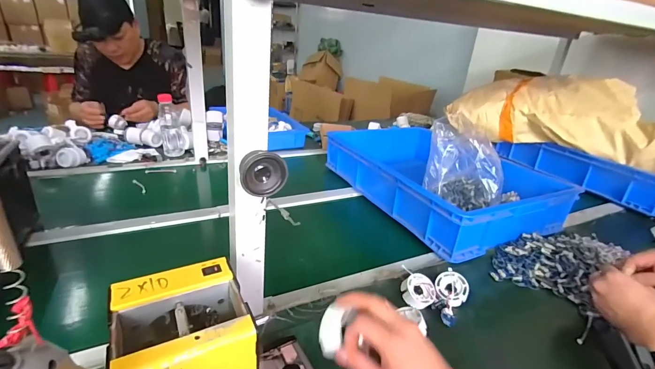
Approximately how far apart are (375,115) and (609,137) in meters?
1.661

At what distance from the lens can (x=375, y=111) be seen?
2542 millimetres

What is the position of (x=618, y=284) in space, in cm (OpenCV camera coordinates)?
(44.7, 15.4, 50.2)

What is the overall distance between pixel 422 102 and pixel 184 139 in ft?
5.894

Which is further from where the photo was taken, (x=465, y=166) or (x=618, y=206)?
(x=618, y=206)

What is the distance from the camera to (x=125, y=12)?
1.199m

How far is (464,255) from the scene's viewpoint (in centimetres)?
67.7

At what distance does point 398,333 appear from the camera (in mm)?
331

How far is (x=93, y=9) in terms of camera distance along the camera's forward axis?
1136 mm

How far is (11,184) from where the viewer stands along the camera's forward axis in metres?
0.589

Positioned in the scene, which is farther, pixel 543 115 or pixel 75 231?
pixel 543 115

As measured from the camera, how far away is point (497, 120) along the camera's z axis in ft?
3.891

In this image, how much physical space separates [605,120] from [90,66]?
6.253ft

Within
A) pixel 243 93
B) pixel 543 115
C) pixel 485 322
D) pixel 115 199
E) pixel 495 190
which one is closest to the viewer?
pixel 243 93

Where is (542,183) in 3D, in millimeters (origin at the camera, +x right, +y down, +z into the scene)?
(558, -3, 845)

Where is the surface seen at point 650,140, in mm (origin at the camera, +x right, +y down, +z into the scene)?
(961, -131, 971)

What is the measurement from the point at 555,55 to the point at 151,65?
6.419 ft

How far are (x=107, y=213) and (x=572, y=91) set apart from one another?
5.169 ft

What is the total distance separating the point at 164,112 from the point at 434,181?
2.747 feet

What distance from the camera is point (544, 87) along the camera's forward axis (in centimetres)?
115.3

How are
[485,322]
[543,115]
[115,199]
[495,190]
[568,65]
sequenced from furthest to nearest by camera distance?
1. [568,65]
2. [543,115]
3. [115,199]
4. [495,190]
5. [485,322]

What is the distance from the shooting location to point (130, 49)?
1299 millimetres

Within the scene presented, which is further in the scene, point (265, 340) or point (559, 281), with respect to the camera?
point (559, 281)
